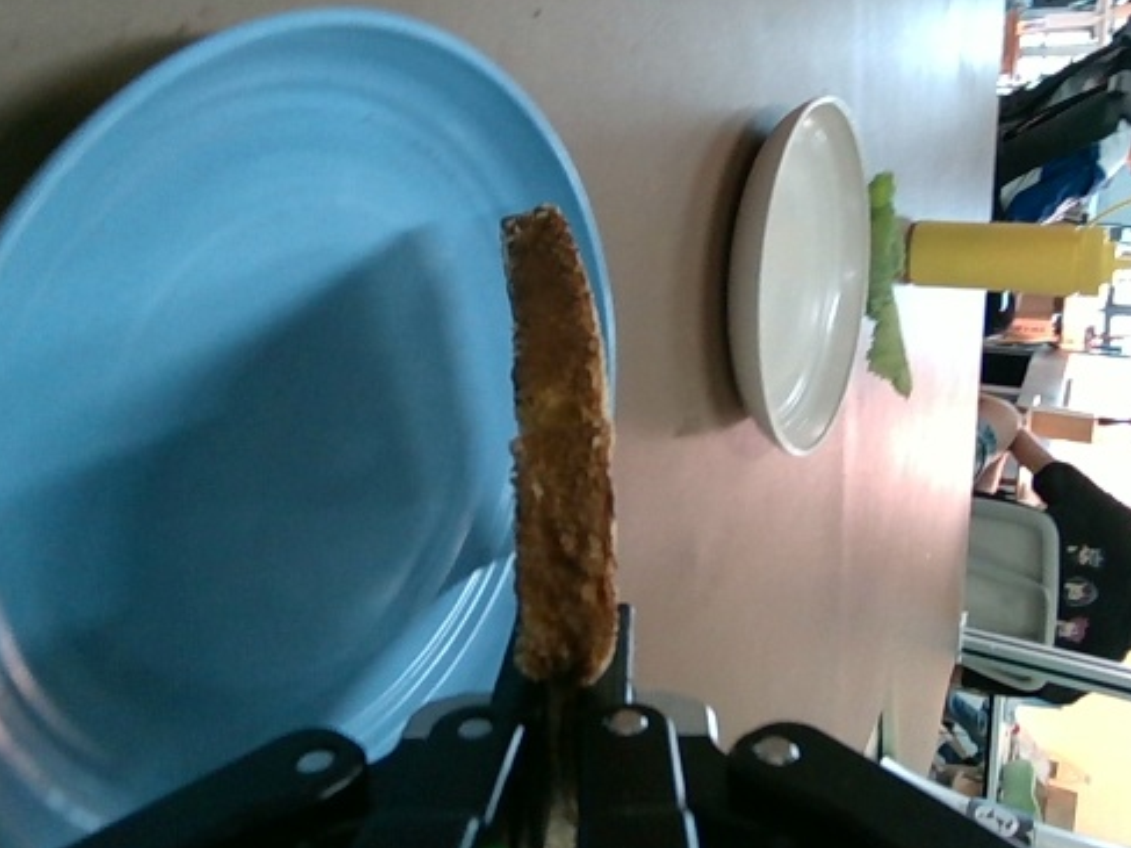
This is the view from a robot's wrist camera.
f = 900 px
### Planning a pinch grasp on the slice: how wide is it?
I'd put it at 0.5 inches.

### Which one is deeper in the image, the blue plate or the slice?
The blue plate, it's more distant.

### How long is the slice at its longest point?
I make the slice about 2.9 inches.

